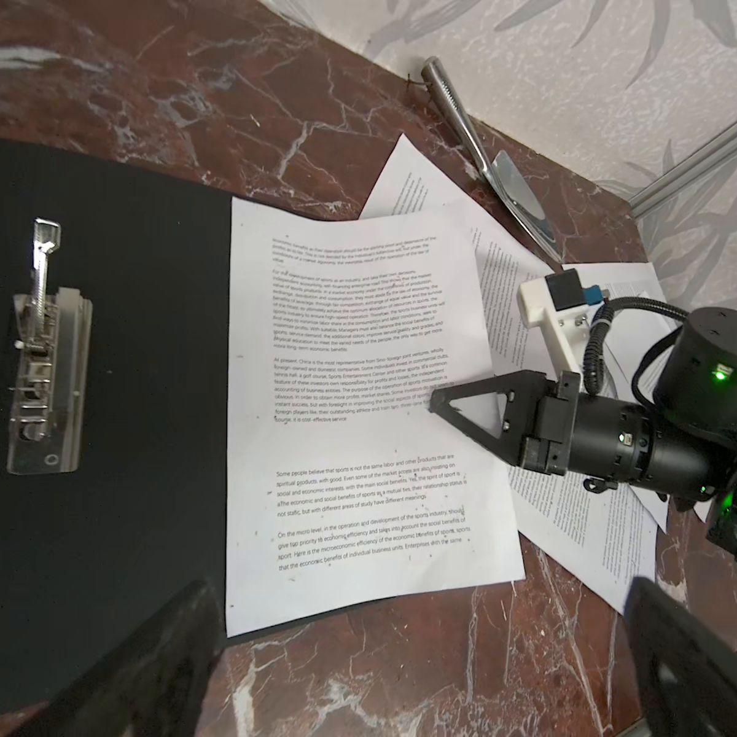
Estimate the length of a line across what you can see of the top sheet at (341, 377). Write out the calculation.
Real span: about 30.1 cm
Endpoints: (318, 223), (376, 598)
Span in the image = sqrt((376 - 318)^2 + (598 - 223)^2) = 379 px
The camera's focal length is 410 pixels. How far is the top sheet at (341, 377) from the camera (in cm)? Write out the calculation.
Distance = focal length * real span / span in the image = 410 * 30.1 / 379 = 32.6 cm
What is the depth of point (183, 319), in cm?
29.2
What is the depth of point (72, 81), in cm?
30.4
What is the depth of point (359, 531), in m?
0.312
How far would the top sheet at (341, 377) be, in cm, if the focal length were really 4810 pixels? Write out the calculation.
Distance = focal length * real span / span in the image = 4810 * 30.1 / 379 = 382.0 cm
